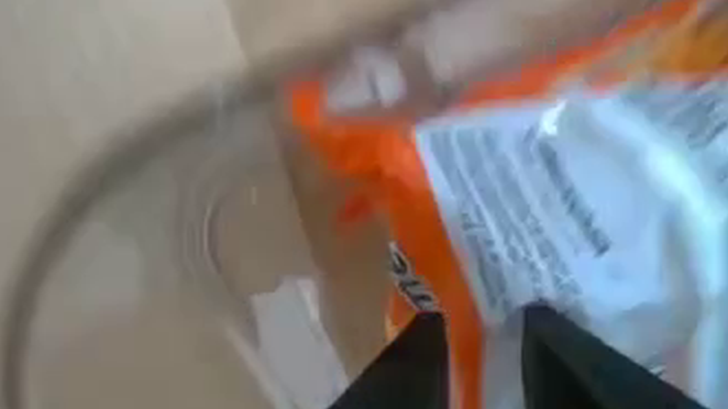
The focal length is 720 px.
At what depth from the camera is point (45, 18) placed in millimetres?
168

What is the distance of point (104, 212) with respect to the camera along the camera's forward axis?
0.176 m

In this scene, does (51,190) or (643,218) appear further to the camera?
(51,190)

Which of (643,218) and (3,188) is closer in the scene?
(643,218)

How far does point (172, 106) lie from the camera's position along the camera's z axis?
0.176m

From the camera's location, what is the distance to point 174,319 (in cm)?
18.2

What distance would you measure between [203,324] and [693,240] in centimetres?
11.8

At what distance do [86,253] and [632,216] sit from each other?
4.96 inches

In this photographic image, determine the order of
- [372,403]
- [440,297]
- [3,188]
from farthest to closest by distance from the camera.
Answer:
[3,188]
[440,297]
[372,403]

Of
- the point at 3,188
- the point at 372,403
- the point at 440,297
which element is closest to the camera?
the point at 372,403

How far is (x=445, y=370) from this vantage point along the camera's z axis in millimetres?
89

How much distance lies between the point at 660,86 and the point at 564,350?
0.065 m

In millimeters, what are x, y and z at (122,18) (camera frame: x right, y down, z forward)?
(-56, -43, 171)

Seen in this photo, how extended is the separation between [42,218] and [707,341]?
0.149 m

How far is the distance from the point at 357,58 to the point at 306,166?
3.0cm

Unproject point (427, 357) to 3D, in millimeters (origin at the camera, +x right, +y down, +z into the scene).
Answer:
(8, 19, 86)

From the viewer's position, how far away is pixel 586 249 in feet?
0.391

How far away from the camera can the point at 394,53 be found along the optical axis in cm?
18.4

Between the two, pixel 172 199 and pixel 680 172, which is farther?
pixel 172 199

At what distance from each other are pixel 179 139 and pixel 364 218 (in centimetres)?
5.0

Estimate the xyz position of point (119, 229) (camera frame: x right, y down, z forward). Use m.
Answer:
(-0.059, 0.006, 0.177)

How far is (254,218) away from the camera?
182 millimetres

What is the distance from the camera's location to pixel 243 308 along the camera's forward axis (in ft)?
0.605
